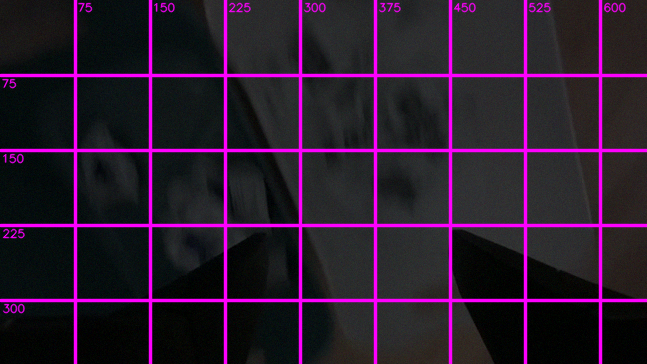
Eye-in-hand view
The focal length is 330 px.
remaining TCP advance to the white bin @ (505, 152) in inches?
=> 5.1 inches
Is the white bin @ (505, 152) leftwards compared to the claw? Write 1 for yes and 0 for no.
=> 0
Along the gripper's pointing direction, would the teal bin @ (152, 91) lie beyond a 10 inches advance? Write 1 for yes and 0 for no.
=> 0
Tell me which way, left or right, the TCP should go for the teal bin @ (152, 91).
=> left
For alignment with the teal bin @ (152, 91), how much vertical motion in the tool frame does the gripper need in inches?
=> 1.6 inches up
